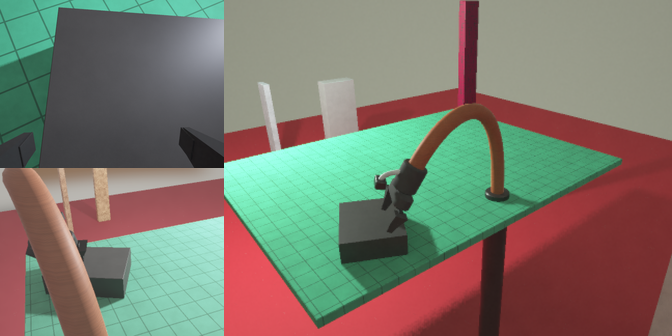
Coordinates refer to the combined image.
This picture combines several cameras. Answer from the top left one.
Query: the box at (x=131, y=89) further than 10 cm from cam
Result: Yep
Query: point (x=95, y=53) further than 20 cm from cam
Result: Nope
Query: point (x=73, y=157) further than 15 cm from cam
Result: Nope
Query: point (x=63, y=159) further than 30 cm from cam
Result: Nope
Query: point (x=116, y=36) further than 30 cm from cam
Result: Nope
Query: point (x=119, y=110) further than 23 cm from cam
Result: Nope
